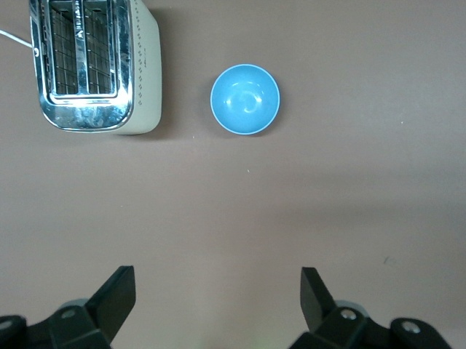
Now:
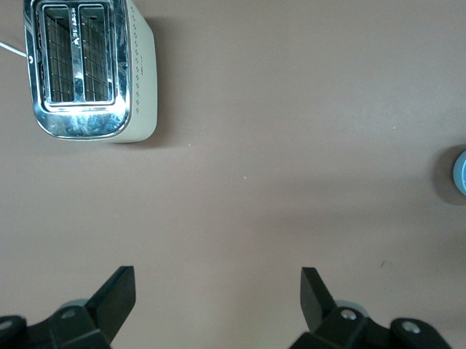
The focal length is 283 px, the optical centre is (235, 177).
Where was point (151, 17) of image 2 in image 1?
[156, 9]
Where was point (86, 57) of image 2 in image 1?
[90, 50]
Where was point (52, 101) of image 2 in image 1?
[57, 93]
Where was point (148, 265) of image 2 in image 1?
[152, 254]
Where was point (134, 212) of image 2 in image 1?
[139, 203]
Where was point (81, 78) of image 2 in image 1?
[84, 70]
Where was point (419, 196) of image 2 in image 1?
[426, 193]
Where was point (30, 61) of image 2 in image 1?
[36, 54]
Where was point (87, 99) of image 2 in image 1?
[90, 91]
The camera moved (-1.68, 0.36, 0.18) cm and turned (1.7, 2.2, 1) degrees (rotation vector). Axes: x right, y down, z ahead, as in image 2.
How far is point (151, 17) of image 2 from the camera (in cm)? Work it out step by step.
Match in image 1: (156, 9)
Lens distortion: small
Without the rotation = (156, 9) rotated by (-1.7, -2.2, -1) degrees = (143, 20)
Shift in x = 143 − 151 = -8 px, too small to triangulate
Depth by eye ≈ 58.1 cm
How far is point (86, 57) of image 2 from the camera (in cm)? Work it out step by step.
Match in image 1: (90, 50)
Lens distortion: small
Without the rotation = (90, 50) rotated by (-1.7, -2.2, -1) degrees = (76, 60)
Shift in x = 76 − 86 = -10 px
Pixels from centre = 76 − 235 = -159 px
Depth = (focal length × move right − pixels from centre × move ahead) / shift = (283 × (-1.68) − (-159) × 0.18) / (-10) = (-475.44 − (-28.62)) / (-10) = -446.82 / (-10) = 44.7 cm
